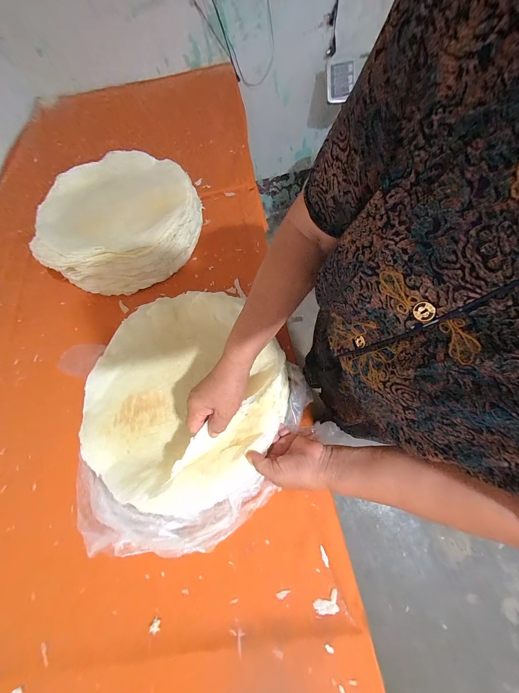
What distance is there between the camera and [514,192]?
0.118 metres

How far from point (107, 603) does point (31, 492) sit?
8.16 inches

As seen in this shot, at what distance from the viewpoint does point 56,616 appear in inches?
12.23

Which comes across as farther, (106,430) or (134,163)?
(134,163)

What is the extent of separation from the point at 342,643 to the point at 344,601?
1.45 inches

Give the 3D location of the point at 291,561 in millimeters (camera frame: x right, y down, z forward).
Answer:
(45, 300, 325)

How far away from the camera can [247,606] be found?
1.010ft

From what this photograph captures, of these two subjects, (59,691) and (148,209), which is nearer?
(59,691)

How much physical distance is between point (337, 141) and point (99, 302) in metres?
0.530

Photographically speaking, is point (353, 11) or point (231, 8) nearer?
point (231, 8)

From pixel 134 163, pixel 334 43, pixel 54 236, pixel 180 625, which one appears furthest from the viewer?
pixel 334 43

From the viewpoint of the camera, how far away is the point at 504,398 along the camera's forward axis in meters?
0.146

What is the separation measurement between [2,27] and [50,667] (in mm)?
1149

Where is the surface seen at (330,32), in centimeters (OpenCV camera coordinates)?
(22.3, -98.2, 73.1)

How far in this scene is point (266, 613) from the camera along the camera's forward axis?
0.301 metres

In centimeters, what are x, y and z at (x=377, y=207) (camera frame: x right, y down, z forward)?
(9.2, -10.8, 18.3)

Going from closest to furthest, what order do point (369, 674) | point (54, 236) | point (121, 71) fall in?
point (369, 674)
point (54, 236)
point (121, 71)

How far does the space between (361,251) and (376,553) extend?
1178 millimetres

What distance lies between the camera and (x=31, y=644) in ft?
0.981

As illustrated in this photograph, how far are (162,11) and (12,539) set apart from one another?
1.121 meters

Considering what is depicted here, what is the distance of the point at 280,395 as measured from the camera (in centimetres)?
35.9

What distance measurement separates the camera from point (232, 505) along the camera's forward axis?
34.6 cm

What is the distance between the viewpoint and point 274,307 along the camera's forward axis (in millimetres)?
282
